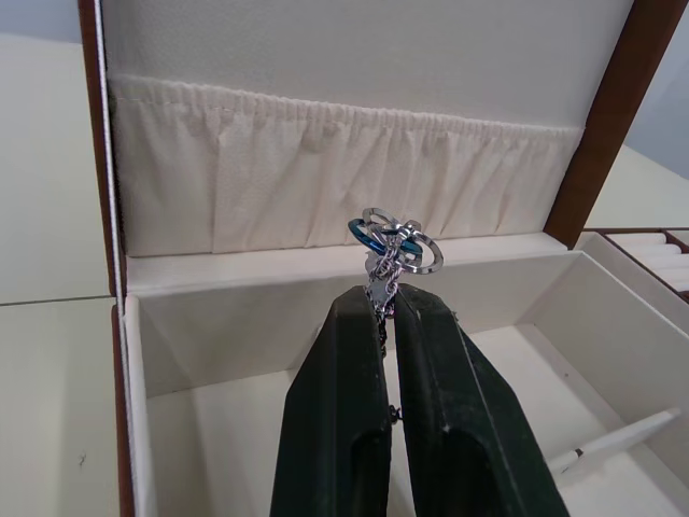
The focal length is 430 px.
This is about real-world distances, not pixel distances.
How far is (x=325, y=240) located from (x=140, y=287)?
74 millimetres

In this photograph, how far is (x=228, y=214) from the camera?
157 millimetres

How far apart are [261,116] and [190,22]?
35 millimetres

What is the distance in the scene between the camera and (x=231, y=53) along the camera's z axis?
137 millimetres

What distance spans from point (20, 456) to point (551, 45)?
10.22 inches

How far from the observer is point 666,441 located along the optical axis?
0.185 m

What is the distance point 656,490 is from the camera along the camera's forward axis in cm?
17.7

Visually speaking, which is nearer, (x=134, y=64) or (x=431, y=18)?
(x=134, y=64)

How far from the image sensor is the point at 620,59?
0.199m

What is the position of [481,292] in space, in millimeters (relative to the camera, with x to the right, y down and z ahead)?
(65, 18, 205)

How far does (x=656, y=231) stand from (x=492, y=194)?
0.803 ft

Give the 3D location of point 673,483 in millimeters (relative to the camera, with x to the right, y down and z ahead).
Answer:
(140, 98, 181)

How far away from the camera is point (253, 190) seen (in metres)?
0.157

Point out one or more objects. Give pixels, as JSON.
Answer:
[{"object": "chains", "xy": [389, 249]}]

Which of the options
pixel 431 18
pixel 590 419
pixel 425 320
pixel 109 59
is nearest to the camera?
pixel 425 320

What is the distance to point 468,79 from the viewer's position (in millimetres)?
179

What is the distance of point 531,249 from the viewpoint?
0.225 metres

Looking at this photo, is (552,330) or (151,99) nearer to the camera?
(151,99)
